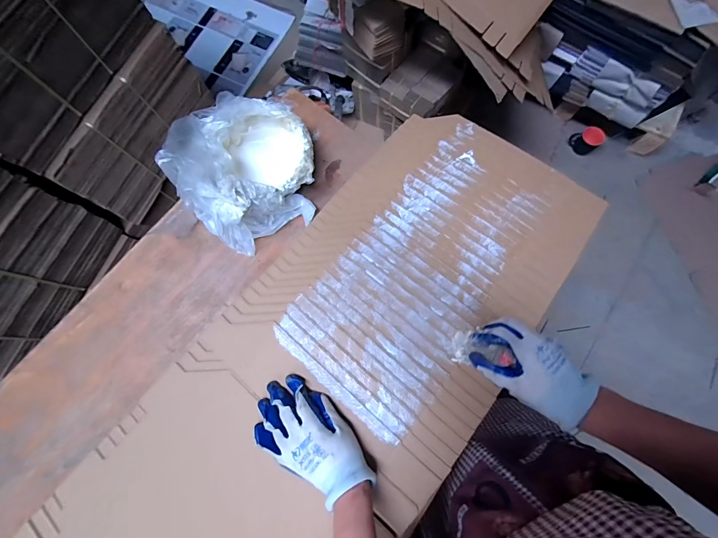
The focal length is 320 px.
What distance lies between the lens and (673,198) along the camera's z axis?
1.440 metres

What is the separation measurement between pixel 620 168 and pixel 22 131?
6.722 ft

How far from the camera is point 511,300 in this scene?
0.538m

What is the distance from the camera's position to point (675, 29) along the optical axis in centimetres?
96.4

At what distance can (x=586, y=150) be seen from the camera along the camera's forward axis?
56.57 inches

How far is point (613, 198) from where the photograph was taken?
1.423 m

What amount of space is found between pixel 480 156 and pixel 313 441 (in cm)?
57.2

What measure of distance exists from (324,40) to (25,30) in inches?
33.28

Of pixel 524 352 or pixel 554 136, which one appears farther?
pixel 554 136

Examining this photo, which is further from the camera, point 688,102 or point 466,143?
point 688,102

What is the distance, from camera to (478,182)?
0.603 meters

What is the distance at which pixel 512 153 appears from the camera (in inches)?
24.90

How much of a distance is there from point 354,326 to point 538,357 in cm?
25.9

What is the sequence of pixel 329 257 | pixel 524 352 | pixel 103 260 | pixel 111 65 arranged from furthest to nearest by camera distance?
pixel 103 260, pixel 111 65, pixel 329 257, pixel 524 352

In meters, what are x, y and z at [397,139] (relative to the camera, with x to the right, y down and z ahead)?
(0.077, -0.257, 0.636)

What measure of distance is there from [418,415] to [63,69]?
1027 mm

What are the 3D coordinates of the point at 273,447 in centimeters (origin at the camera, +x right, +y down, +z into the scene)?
(-11.8, 24.6, 44.2)

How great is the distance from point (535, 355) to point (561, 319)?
109.8 cm

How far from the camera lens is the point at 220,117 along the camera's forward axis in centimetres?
55.6

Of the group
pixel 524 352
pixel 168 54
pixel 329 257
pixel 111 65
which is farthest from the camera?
pixel 168 54

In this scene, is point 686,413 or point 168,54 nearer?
point 168,54

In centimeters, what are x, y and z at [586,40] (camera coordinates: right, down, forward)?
(80.6, -80.9, 113.3)

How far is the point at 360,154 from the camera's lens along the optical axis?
0.636 m
